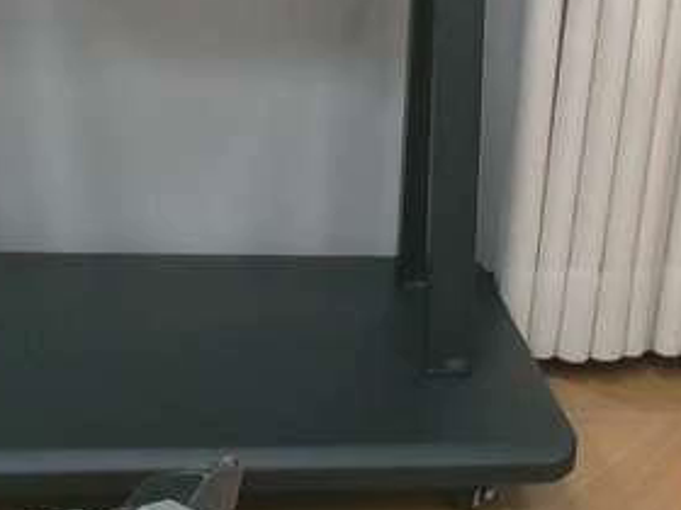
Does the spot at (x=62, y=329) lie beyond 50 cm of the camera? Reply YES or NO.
YES
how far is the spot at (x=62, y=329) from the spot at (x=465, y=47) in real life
44 cm
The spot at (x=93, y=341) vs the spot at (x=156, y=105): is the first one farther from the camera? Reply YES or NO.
NO
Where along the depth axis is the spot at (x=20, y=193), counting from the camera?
109 cm
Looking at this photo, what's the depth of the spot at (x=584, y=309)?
97 cm
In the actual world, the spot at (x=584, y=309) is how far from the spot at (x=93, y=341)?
48 cm
